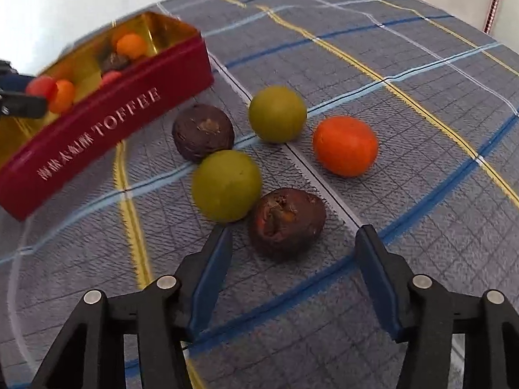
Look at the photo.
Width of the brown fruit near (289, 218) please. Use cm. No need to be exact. 3
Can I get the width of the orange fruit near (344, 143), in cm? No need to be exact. 4
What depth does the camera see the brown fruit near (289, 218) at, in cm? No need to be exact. 12
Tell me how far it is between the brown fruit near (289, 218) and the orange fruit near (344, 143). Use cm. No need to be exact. 5
